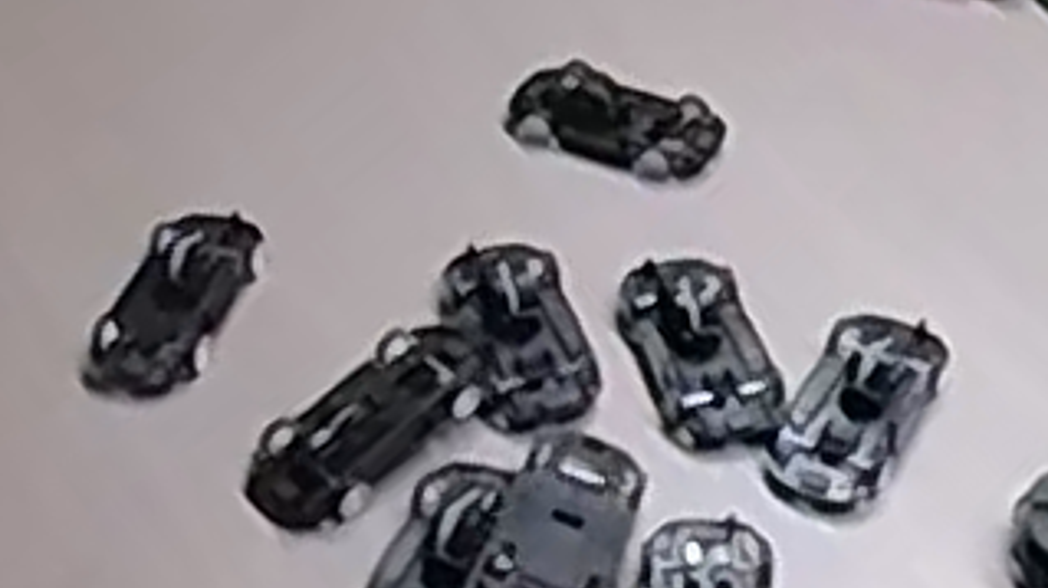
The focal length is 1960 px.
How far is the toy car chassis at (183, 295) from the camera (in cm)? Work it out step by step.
Edge pixels: (228, 212), (117, 397)
Actual size: about 5.8 cm
Apparent size = sqrt((228 - 117)^2 + (397 - 212)^2) = 216 px
Depth = focal length * actual size / apparent size = 1960 * 5.8 / 216 = 52.6 cm
